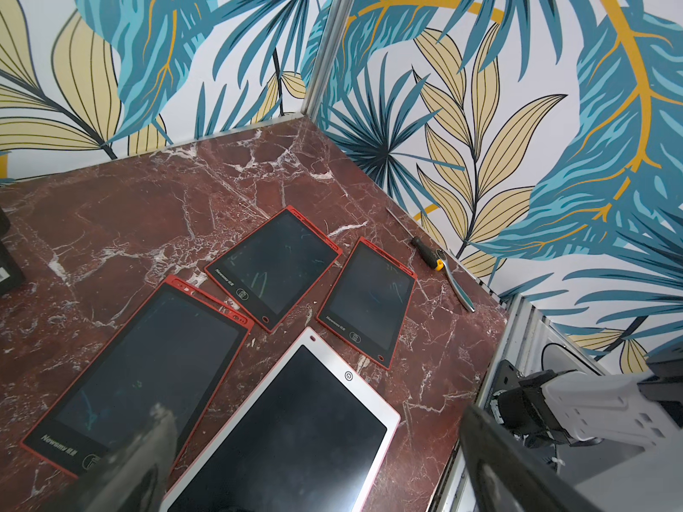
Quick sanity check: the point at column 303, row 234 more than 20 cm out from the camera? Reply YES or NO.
YES
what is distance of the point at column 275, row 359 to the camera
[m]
0.411
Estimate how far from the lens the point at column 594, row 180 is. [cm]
56.7
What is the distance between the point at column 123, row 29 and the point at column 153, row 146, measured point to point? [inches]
7.6
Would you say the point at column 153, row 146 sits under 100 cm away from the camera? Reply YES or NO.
YES
